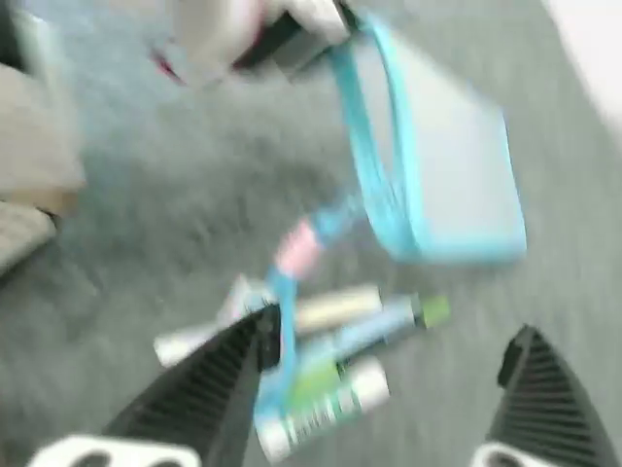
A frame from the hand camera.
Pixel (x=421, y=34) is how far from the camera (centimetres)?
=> Approx. 37.4cm
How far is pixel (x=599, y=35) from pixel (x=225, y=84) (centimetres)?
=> Approx. 40.0cm
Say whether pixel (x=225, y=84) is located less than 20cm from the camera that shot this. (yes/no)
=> No
